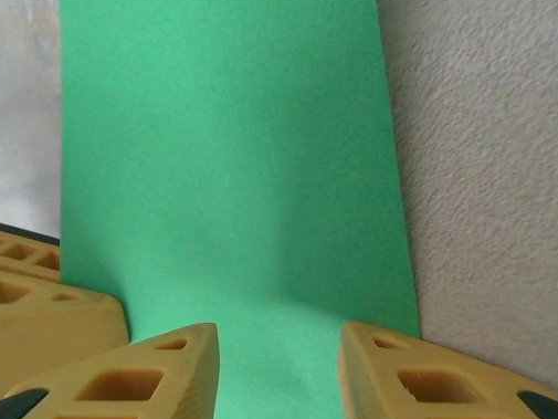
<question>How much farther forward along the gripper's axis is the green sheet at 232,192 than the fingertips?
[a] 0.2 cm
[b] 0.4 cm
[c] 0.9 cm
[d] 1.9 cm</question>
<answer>d</answer>
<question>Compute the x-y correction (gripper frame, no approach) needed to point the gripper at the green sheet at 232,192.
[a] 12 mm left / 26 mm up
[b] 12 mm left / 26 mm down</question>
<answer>a</answer>
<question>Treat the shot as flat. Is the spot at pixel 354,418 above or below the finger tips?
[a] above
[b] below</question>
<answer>b</answer>
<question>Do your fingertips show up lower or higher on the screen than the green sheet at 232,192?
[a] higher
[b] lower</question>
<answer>b</answer>
